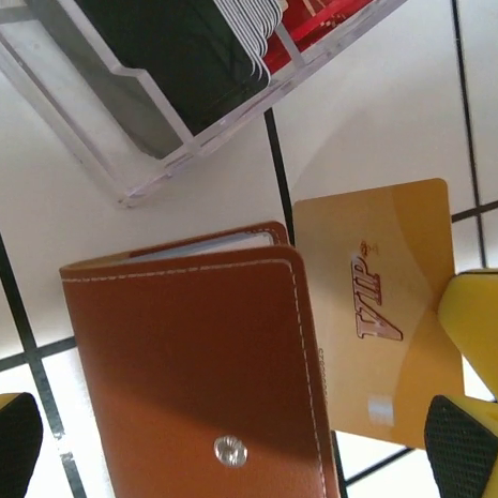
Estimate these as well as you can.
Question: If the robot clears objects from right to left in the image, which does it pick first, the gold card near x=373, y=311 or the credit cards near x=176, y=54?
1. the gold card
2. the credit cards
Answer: 1

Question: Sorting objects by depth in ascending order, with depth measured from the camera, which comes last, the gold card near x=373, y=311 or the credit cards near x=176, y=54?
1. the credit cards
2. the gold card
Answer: 2

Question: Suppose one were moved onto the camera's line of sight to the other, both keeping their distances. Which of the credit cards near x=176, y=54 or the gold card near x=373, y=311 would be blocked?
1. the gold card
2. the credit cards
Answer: 1

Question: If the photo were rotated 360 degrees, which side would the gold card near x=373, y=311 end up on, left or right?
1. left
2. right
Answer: 2

